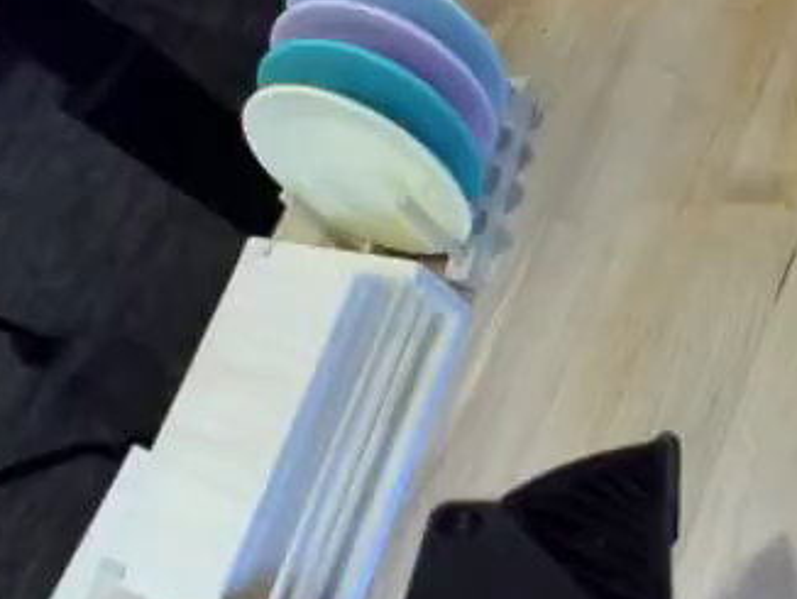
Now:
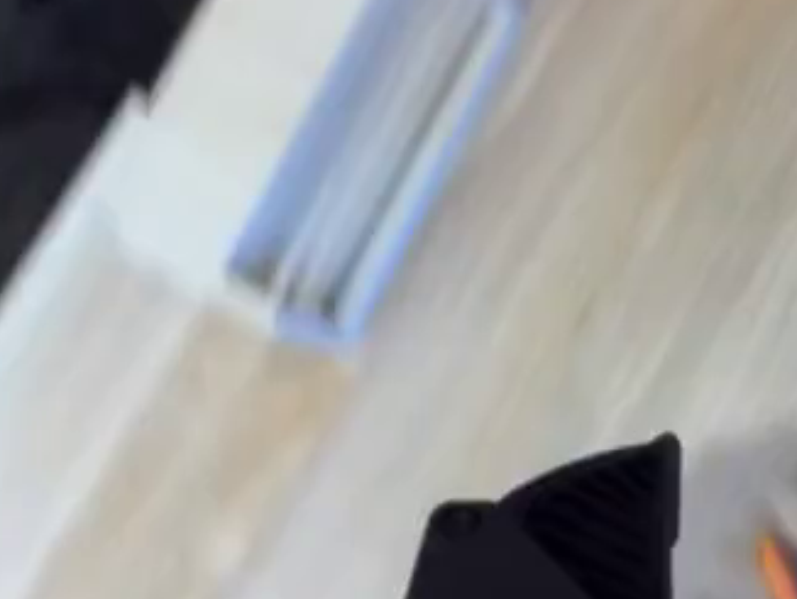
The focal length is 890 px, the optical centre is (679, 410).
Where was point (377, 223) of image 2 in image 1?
[359, 524]
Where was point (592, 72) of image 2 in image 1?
[533, 358]
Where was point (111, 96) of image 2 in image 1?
[111, 452]
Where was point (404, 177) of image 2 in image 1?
[379, 478]
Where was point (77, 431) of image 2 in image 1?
out of view
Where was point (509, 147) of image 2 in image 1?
[470, 435]
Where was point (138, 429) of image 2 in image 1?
out of view
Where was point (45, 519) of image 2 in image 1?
out of view
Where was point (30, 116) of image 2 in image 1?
[36, 484]
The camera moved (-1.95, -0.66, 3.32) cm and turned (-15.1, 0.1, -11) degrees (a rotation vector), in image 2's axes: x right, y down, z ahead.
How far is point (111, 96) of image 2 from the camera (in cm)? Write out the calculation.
Match in image 1: (111, 452)
Lens distortion: small
Corrected for the turn = (111, 452) rotated by (15.1, -0.1, 11) degrees = (112, 100)
Parallax in y = 100 - 96 = 4 px, too small to triangulate
Depth by eye ≈ 165.3 cm
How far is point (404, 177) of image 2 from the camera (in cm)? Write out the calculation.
Match in image 1: (379, 478)
Lens distortion: small
Corrected for the turn = (379, 478) rotated by (15.1, -0.1, 11) degrees = (385, 182)
Parallax in x = 385 - 404 = -19 px
Pixels from centre = 385 - 679 = -294 px
Depth = (focal length * move right - pixels from centre * move ahead) / parallax = (890 * (-1.95) - (-294) * 3.32) / (-19) = (-1735.5 - (-976.08)) / (-19) = -759.42 / (-19) = 40.0 cm
